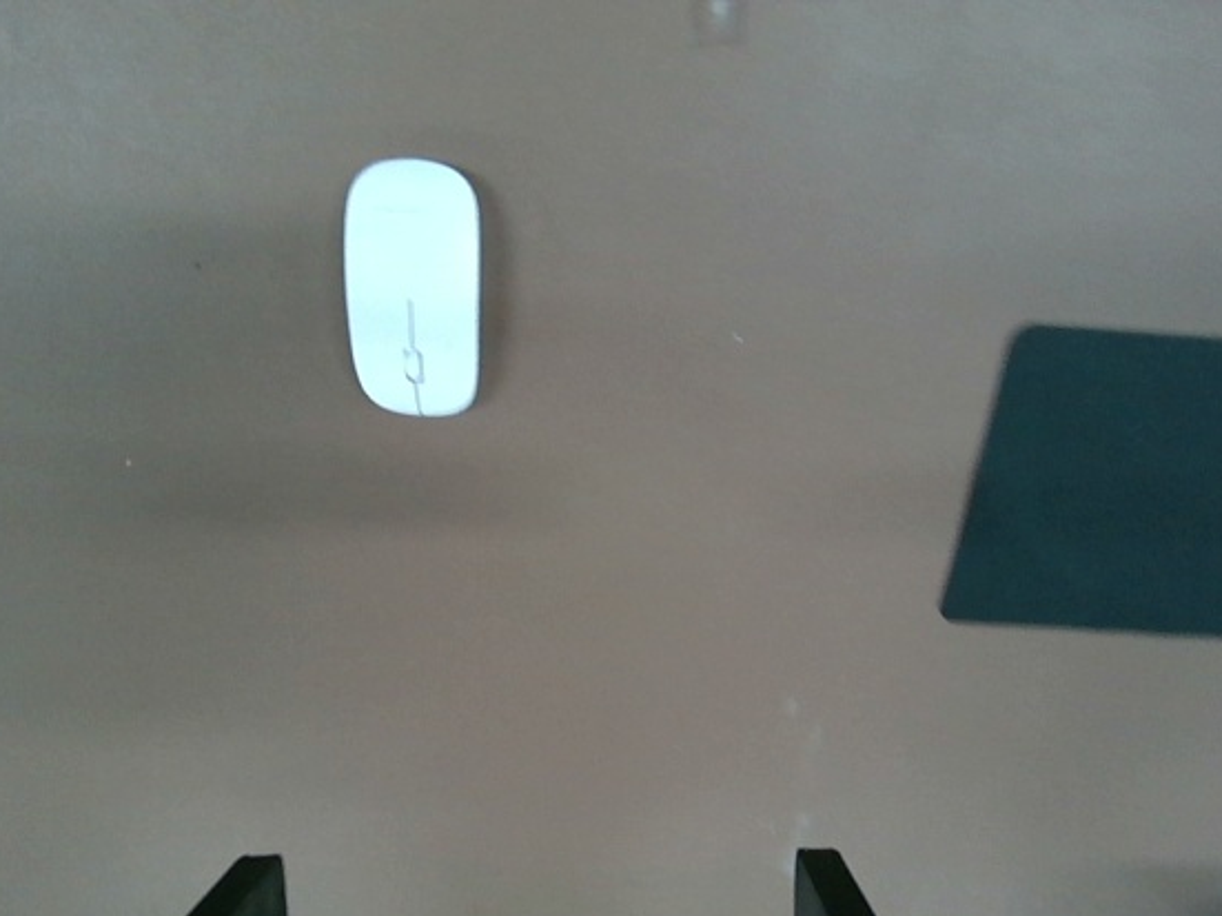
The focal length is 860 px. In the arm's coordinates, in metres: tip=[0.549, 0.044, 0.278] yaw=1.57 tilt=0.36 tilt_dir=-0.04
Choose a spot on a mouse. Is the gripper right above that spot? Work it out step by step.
Mouse: at (413, 318)
Where the gripper would land: (583, 415)
Error right in the image ~ -0.076 m
Error up in the image ~ 0.051 m
Image right, in the arm's axes = (cos(yaw), sin(yaw)) = (cos(1.57), sin(1.57)) = (0.001, 1.000)
Image up, in the arm's axes = (-sin(yaw), cos(yaw)) = (-1.000, 0.001)
Move = error right * image right + error up * image up = -0.076 * (0.001, 1.000) + 0.051 * (-1.000, 0.001) = (-0.051, -0.076) m
Goal = tip + move = (0.549, 0.044) + (-0.051, -0.076) = (0.498, -0.032) m
Length of the move = sqrt((-0.051)**2 + (-0.076)**2) = 0.092 m
Lined up (within 0.02 m)? 0.092 >= 0.02, so no
